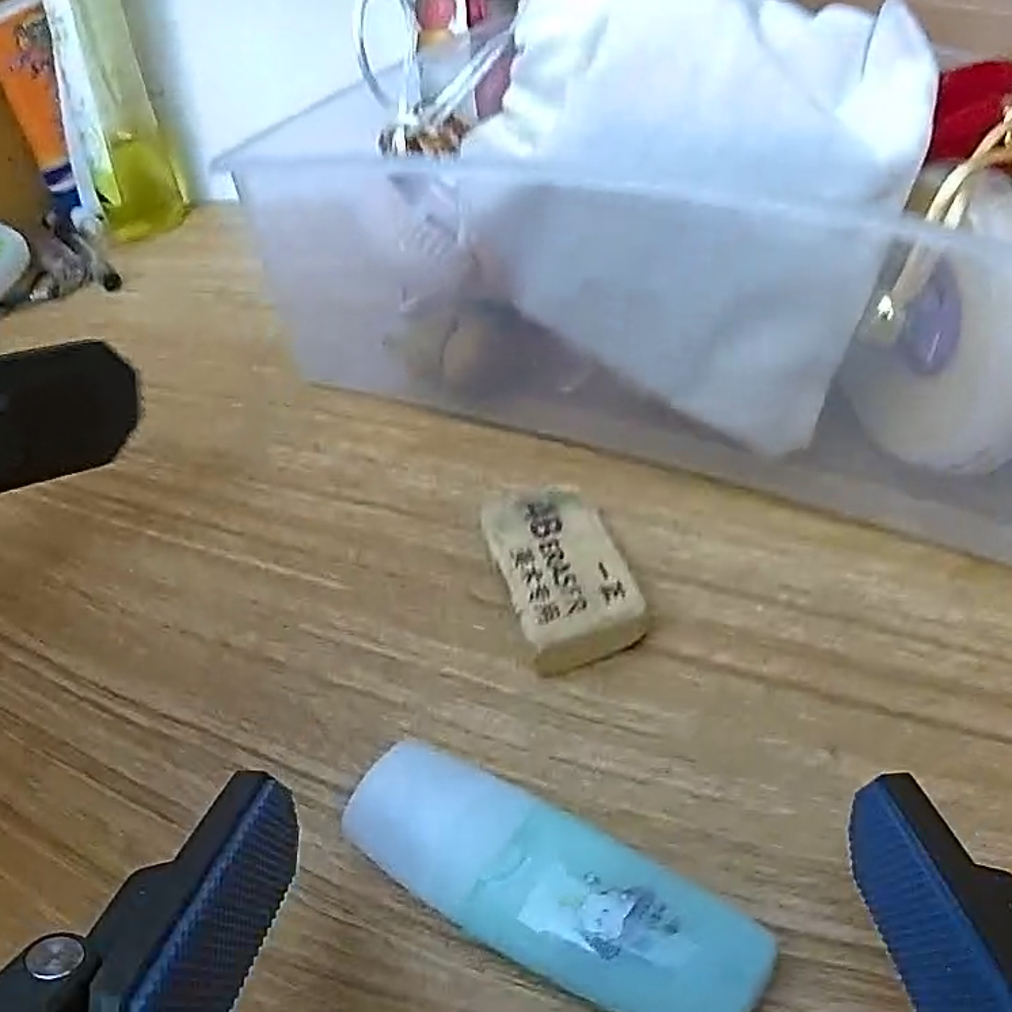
Before I do anything, I need to know how wide the eraser at (570, 584) is. (in millimetres) Reply in plain English. In reality, the eraser at (570, 584) is 23 mm wide.
